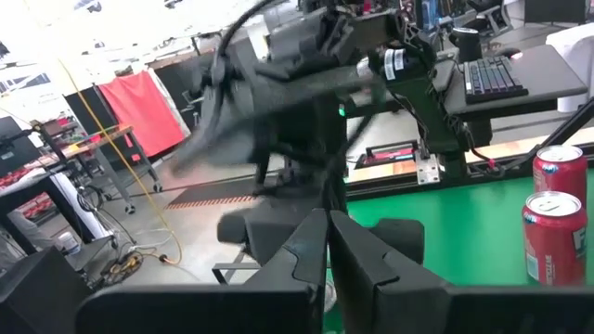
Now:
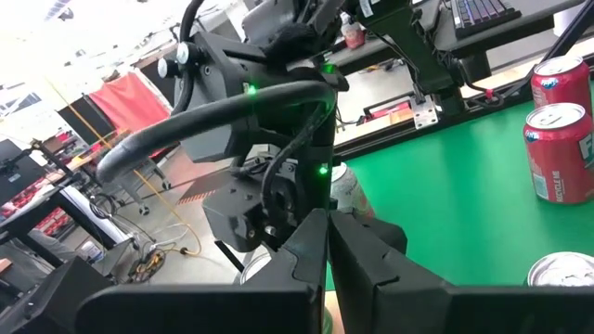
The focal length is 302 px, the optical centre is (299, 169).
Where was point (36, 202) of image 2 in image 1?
[24, 184]
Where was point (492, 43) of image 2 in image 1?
[498, 113]
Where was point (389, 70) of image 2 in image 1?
[395, 113]
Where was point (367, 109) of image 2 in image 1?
[369, 149]
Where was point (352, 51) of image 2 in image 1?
[365, 96]
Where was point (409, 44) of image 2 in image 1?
[423, 108]
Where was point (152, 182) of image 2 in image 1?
[144, 182]
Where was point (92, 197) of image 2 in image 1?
[81, 187]
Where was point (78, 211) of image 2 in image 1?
[64, 199]
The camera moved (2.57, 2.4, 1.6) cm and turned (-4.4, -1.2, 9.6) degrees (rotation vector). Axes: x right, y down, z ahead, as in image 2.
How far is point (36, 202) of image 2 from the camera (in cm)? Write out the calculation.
Match in image 1: (24, 184)
Lens distortion: small
Without the rotation = (24, 184) rotated by (4.4, 1.2, -9.6) degrees = (41, 205)
Shift in x = 41 - 36 = 5 px, too small to triangulate
Estimated depth ≈ 249.7 cm
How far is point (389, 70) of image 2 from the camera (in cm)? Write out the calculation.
Match in image 1: (395, 113)
Lens distortion: small
Without the rotation = (395, 113) rotated by (4.4, 1.2, -9.6) degrees = (391, 72)
Shift in x = 391 - 389 = 2 px, too small to triangulate
Estimated depth ≈ 354.0 cm
